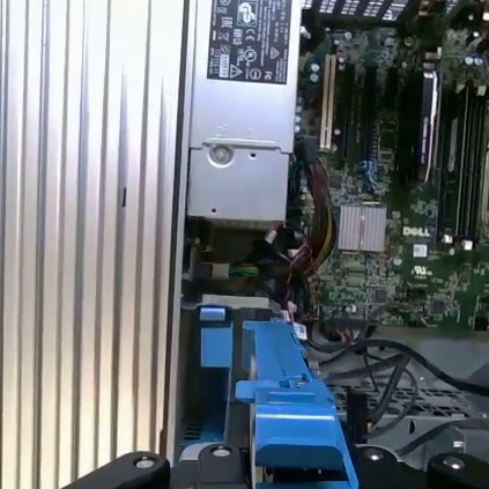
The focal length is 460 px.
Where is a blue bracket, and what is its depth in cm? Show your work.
Position in the image: (298, 436)
Edges: (252, 440), (340, 425)
Apparent size = sqrt((340 - 252)**2 + (440 - 425)**2) = 89 px
True size ~ 2.0 cm
Distance from the camera = focal length * true size / apparent size = 460 * 2.0 / 89 = 10.3 cm
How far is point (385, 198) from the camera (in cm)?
44.4
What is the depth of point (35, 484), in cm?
48.6
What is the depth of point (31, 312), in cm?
47.4
